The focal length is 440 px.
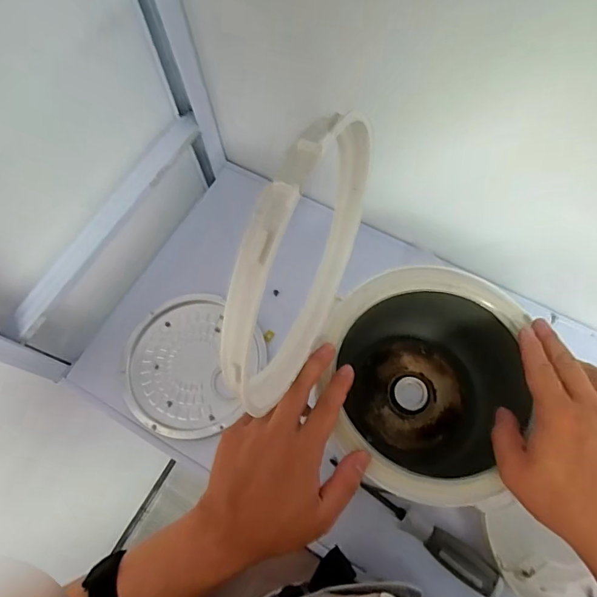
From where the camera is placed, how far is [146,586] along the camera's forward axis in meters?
0.302

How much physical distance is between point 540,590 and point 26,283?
2.148 feet

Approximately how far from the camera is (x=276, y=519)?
31.4 centimetres

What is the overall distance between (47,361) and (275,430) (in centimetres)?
36.2

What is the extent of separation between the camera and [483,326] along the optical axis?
1.589 feet

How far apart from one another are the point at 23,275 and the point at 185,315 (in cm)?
19.5

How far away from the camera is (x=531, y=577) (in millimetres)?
445

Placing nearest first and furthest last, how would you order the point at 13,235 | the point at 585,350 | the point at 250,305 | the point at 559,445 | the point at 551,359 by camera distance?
the point at 250,305
the point at 559,445
the point at 551,359
the point at 13,235
the point at 585,350

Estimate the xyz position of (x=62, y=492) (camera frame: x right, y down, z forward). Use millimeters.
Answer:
(-424, 349, 785)

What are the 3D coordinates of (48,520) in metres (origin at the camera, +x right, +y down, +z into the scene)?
(-0.438, 0.389, 0.766)

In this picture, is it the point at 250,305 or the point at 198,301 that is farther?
the point at 198,301

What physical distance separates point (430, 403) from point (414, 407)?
0.021 m

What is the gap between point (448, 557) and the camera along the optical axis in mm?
451

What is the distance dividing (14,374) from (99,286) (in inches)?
7.83

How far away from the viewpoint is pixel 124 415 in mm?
530

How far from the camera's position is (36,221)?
1.663ft

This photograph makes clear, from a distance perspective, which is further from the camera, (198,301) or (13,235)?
(198,301)

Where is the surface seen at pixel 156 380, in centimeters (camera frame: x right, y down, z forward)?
(-18.2, 10.5, 56.3)

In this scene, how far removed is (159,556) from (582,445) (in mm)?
305

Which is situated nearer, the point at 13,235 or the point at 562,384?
the point at 562,384

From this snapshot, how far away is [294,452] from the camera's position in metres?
0.324

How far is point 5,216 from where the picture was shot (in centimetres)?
46.9

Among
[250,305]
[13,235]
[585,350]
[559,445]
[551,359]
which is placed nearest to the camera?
[250,305]
